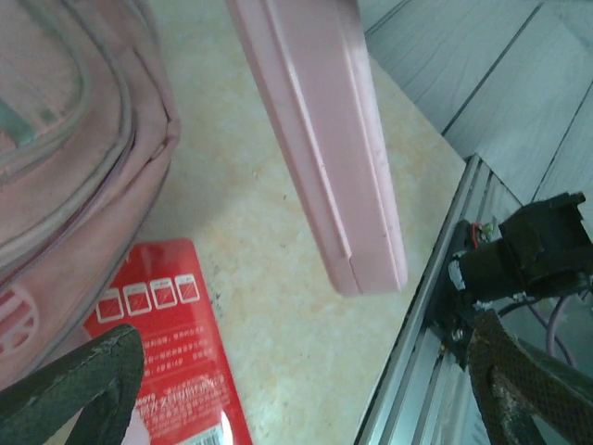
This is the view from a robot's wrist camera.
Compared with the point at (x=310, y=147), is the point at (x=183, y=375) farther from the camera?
yes

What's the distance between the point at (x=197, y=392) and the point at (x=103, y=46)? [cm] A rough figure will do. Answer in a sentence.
The distance of the point at (x=197, y=392) from the point at (x=103, y=46) is about 21 cm.

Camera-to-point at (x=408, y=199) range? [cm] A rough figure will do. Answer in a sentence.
From where the picture was taken, the point at (x=408, y=199) is about 46 cm away.

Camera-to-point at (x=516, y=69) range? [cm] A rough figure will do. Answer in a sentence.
The estimated depth of the point at (x=516, y=69) from the camera is 57 cm.

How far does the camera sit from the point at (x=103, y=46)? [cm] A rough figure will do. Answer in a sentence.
The point at (x=103, y=46) has a depth from the camera of 21 cm.

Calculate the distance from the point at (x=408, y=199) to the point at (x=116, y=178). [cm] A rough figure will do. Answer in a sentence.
The vector from the point at (x=408, y=199) to the point at (x=116, y=178) has a length of 36 cm.

